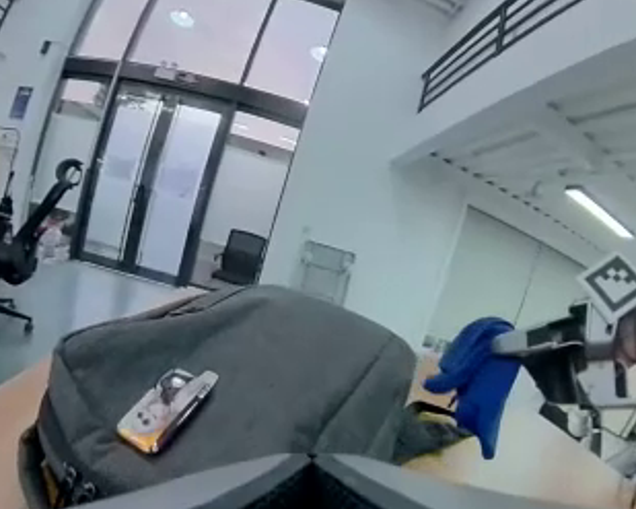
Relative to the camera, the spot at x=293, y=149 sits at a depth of 4.102 m.
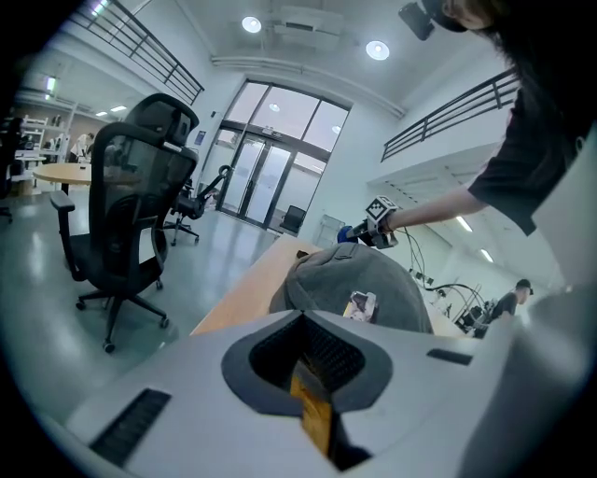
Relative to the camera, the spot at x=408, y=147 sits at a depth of 2.134 m.
